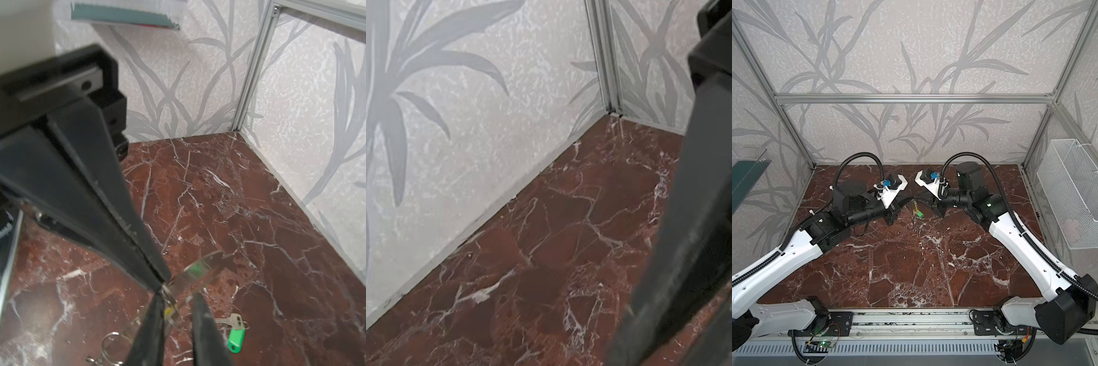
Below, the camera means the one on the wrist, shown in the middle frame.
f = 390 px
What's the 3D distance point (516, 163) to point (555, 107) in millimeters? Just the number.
132

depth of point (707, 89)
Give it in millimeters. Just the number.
102

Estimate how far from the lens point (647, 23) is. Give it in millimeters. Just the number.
741

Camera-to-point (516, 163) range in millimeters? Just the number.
764

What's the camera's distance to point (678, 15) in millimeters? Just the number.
689

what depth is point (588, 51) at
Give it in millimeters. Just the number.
827

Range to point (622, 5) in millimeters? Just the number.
759

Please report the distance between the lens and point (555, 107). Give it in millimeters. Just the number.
801

